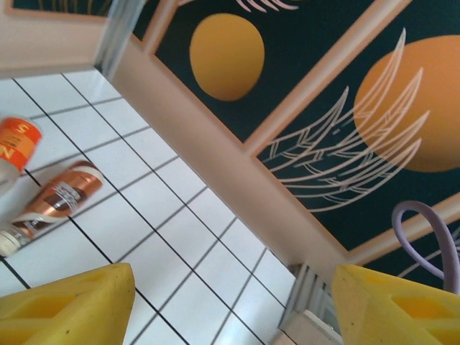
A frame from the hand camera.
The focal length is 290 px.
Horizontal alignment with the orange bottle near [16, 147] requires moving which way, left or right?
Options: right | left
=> left
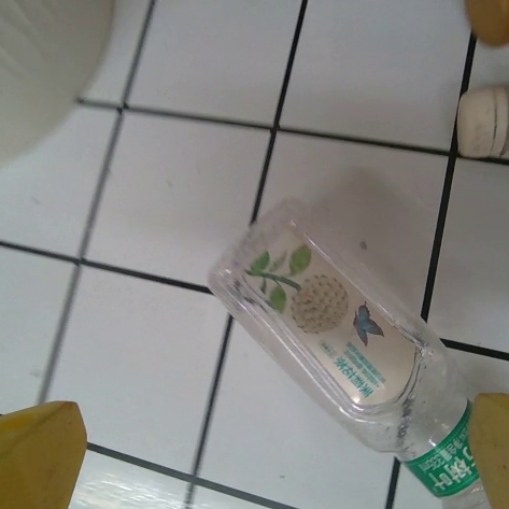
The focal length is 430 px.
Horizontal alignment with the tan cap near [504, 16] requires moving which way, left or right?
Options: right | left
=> right
